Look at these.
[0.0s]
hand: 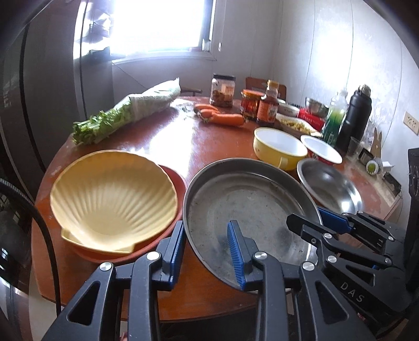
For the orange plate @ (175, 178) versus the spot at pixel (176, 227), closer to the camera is the spot at pixel (176, 227).
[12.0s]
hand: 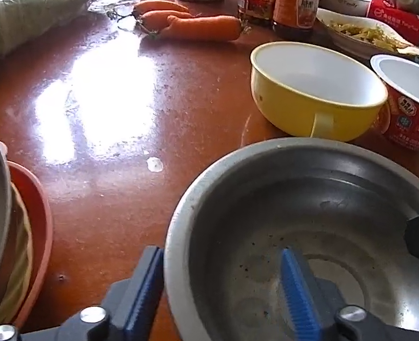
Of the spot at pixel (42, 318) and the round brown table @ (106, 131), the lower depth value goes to the spot at pixel (42, 318).
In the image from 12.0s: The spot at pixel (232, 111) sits 258 mm from the camera.
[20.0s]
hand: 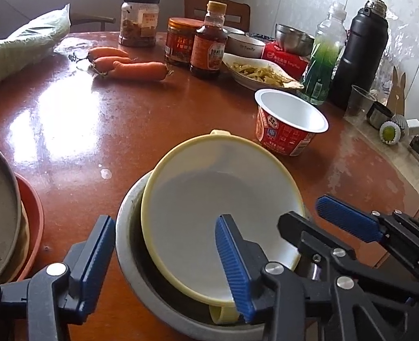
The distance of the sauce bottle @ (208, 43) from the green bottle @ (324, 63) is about 247 mm.
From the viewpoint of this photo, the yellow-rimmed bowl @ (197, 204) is 167 mm away.
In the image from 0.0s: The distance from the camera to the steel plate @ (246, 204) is 161 mm.
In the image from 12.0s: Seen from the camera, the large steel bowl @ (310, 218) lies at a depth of 166 mm.
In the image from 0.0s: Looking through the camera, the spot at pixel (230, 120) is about 420 mm away.
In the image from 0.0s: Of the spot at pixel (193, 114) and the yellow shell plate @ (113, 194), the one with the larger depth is the spot at pixel (193, 114).
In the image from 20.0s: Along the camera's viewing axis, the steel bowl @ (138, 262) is 130 mm out.
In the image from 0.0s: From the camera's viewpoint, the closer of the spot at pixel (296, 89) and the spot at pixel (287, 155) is the spot at pixel (287, 155).
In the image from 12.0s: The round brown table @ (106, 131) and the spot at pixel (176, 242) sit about 145 mm from each other.
